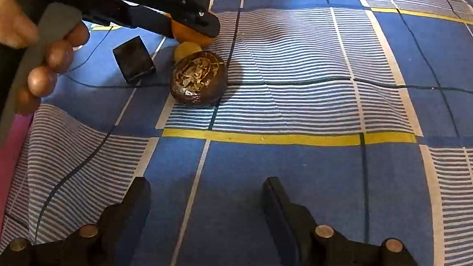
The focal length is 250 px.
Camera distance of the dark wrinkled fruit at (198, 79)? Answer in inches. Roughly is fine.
It's about 6 in away.
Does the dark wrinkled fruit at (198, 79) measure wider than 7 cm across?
nope
